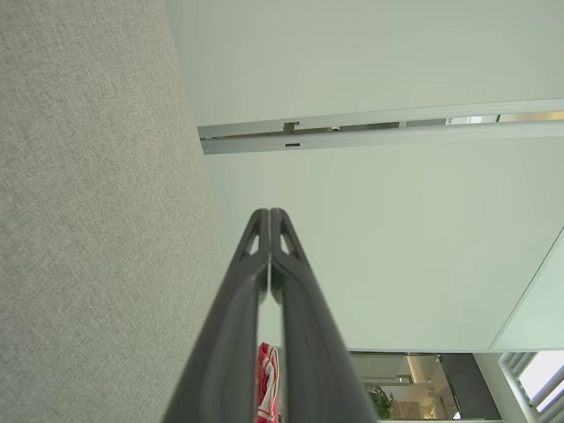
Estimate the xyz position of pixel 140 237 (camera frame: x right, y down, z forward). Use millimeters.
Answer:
(-115, 21, 227)

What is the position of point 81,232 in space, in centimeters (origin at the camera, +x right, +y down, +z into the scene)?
(-12.5, 1.3, 16.8)

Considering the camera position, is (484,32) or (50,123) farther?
(484,32)

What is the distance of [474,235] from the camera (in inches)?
33.64

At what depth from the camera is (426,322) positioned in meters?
1.096

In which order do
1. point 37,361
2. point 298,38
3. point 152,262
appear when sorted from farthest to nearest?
point 298,38 > point 152,262 > point 37,361

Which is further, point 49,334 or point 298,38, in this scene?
point 298,38

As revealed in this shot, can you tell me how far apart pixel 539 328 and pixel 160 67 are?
157.0 centimetres

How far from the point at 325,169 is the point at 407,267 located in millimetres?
451

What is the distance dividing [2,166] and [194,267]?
0.226 m

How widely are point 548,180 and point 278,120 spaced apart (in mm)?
706

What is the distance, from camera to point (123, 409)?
0.663 feet

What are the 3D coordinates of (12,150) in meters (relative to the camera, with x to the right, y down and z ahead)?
(-0.133, -0.030, 0.126)

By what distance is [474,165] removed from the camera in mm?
734

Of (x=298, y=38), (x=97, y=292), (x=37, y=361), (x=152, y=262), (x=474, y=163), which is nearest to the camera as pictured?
(x=37, y=361)

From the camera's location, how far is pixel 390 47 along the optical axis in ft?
1.907

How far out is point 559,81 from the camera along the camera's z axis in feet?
2.048

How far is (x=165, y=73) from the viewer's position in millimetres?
283

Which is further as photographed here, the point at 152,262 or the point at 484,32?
the point at 484,32

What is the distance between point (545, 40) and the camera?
1.901 ft

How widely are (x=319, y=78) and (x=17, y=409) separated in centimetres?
65.3

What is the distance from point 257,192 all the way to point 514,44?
0.647m

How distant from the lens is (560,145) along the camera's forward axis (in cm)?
70.0
